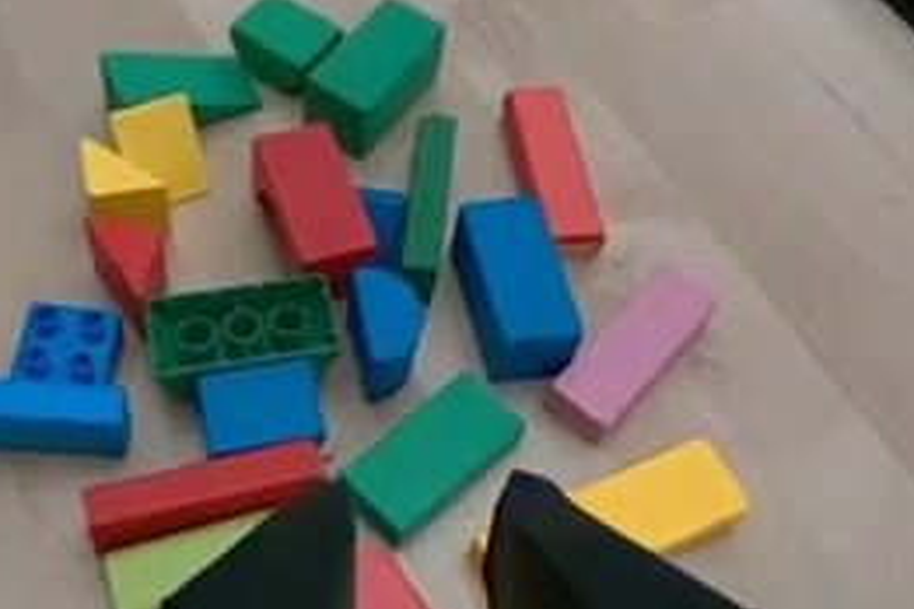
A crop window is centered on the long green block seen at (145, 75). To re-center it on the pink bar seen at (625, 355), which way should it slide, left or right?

right

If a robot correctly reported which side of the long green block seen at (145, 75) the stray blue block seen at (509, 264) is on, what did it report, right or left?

right

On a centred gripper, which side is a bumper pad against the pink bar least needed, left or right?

left

